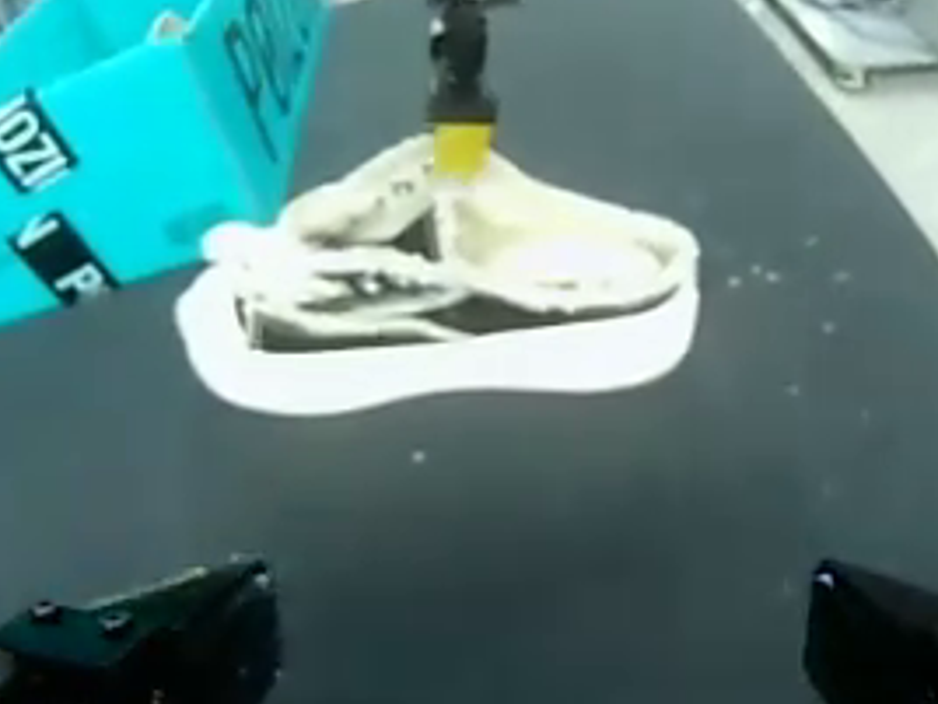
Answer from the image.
<question>To land on the shoebox at <124, 120>, should the shoe at <404, 281> move up or down on screen?</question>
<answer>up</answer>
<question>Keeping the shoebox at <124, 120> where it is, which way must the shoe at <404, 281> be moved to reach it, right or left?</question>
<answer>left</answer>
<question>Does the shoe at <404, 281> exceed the width that fits between gripper fingers opened to 64 millimetres? (yes/no)</question>
<answer>yes</answer>
